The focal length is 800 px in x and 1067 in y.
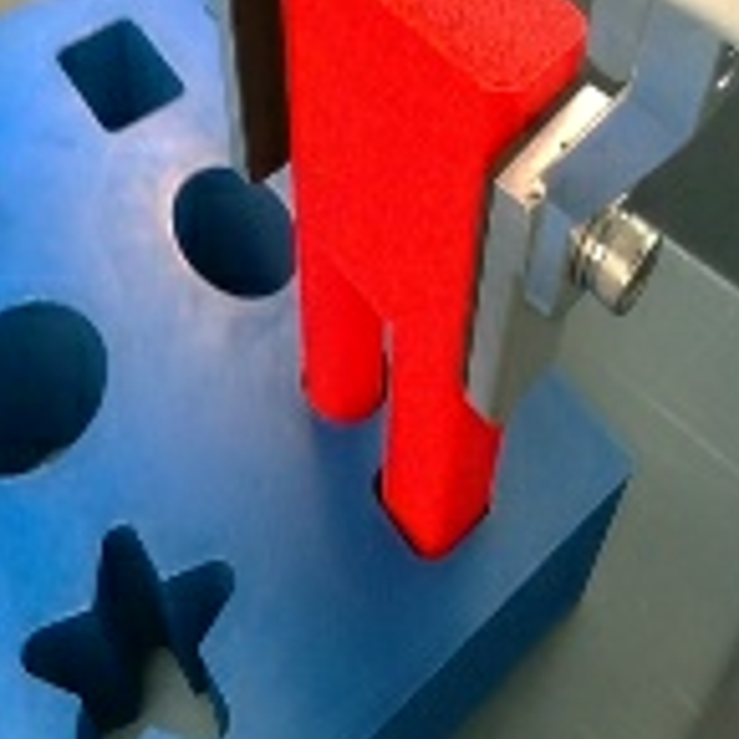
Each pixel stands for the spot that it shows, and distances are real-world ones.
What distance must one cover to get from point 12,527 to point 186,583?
0.041 metres

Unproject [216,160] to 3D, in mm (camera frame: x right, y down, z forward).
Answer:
(-47, -48, 242)

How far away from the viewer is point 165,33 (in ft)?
0.885

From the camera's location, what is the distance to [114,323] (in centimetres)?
20.9

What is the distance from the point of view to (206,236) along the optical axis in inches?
9.97

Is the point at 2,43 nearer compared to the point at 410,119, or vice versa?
the point at 410,119

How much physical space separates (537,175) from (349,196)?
4.2cm

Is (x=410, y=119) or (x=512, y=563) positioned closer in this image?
(x=410, y=119)

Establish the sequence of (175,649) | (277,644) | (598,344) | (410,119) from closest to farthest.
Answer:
(410,119)
(277,644)
(175,649)
(598,344)

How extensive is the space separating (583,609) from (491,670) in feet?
0.139

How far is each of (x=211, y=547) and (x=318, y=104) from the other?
8.1 cm

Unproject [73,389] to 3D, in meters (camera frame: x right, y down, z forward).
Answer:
(-0.086, 0.005, 0.230)

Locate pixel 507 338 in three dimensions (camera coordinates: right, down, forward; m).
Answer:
(0.021, -0.003, 0.123)

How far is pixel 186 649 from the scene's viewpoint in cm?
19.0

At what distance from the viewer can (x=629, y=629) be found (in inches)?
8.91

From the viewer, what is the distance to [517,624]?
19.5cm

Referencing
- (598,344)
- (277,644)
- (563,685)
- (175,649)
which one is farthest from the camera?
(598,344)

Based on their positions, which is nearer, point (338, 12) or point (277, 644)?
point (338, 12)

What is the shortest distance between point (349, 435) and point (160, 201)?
0.274ft

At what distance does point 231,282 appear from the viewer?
269 mm

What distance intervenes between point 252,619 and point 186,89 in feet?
0.468

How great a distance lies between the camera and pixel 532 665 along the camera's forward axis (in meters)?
0.221

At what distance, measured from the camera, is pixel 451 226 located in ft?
0.400
